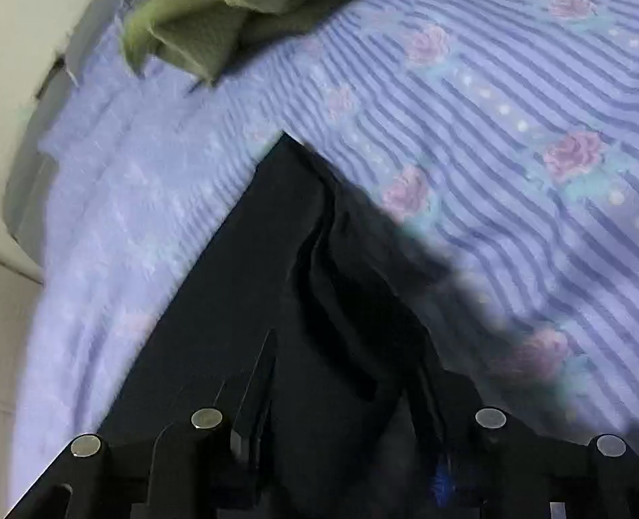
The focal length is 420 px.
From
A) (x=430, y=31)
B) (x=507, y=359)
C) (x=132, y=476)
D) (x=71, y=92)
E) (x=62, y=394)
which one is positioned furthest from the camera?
(x=71, y=92)

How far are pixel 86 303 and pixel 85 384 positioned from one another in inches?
5.38

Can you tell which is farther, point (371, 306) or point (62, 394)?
point (62, 394)

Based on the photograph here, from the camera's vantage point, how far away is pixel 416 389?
9.1 centimetres

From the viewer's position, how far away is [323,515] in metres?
0.103

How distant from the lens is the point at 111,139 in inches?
39.10

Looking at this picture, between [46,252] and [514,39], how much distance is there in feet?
5.238

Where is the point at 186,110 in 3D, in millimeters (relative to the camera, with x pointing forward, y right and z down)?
(461, -163, -178)

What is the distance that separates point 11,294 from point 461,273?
8.394 ft

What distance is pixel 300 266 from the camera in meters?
0.150

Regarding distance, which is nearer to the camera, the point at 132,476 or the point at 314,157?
the point at 132,476

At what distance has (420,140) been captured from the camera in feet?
0.454

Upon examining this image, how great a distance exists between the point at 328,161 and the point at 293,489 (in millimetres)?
132

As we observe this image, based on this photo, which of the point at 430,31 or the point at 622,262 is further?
the point at 430,31

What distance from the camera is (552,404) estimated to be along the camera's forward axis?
0.079m

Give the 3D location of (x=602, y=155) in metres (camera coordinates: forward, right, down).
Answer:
(0.085, 0.072, -0.026)

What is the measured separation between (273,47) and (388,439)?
0.321 meters

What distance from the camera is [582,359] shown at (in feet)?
0.251

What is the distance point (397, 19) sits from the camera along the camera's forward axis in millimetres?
183

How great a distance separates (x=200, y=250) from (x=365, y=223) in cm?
13.1

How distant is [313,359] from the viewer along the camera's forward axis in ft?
0.398

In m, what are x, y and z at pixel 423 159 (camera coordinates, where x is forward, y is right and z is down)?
(0.135, 0.035, -0.034)

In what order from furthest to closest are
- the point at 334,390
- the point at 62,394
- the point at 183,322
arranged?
the point at 62,394
the point at 183,322
the point at 334,390
